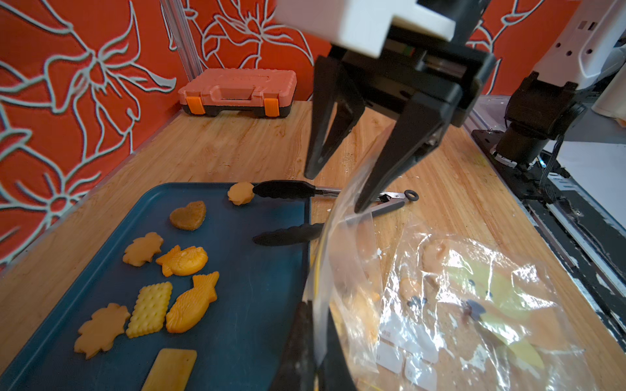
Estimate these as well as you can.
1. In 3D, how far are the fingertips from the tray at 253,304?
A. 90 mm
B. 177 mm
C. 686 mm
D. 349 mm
B. 177 mm
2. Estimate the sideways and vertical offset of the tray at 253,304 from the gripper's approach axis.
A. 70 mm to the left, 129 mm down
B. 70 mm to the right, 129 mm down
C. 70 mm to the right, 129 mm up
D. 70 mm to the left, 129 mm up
A. 70 mm to the left, 129 mm down
